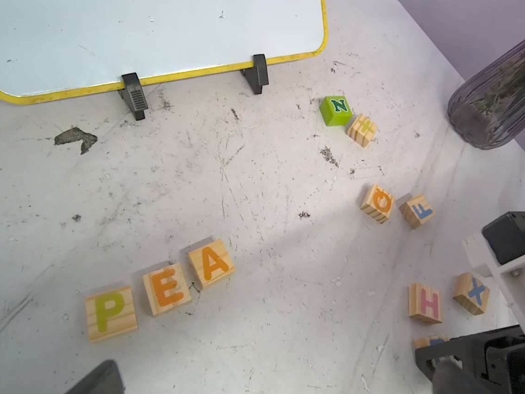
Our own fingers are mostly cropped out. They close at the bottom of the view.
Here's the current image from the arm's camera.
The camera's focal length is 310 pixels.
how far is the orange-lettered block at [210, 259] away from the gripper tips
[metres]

0.174m

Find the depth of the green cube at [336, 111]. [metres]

0.375m

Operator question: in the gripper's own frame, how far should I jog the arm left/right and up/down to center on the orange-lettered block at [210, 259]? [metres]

0.059m left and 0.068m down

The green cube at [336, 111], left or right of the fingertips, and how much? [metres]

0.066m right

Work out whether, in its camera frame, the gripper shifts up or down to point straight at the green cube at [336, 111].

up

